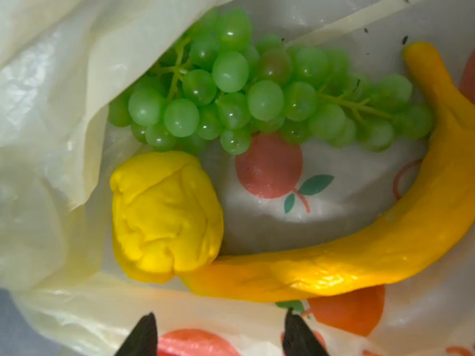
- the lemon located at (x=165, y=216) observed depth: 13.3cm
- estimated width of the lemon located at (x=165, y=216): 5.7cm
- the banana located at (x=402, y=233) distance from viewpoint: 13.4cm
